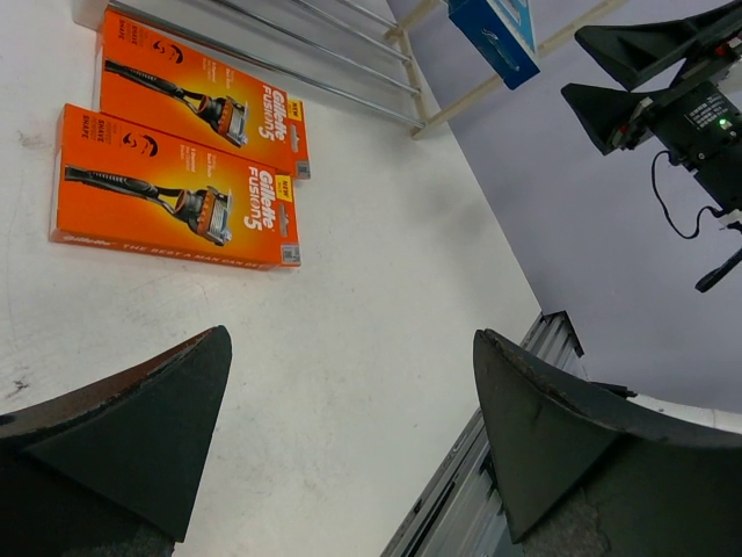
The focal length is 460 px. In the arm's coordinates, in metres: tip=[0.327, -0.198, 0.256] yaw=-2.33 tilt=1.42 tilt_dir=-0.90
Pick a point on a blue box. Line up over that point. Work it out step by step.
Blue box: at (499, 26)
Going straight down, the gripper lands at: (124, 425)
Offset right in the image ≈ 0.168 m
Offset up in the image ≈ 0.349 m
Image right, in the arm's axes = (cos(yaw), sin(yaw)) = (cos(-2.33), sin(-2.33)) = (-0.688, -0.725)
Image up, in the arm's axes = (-sin(yaw), cos(yaw)) = (0.725, -0.688)
Move = offset right · image right + offset up · image up = 0.168 · (-0.688, -0.725) + 0.349 · (0.725, -0.688) = (0.137, -0.362) m
Goal = tip + move = (0.327, -0.198) + (0.137, -0.362) = (0.464, -0.560) m
Length of the move = √(0.137² + (-0.362)²) = 0.387 m
Already lined up (within 0.02 m)? 0.387 ≥ 0.02, so no
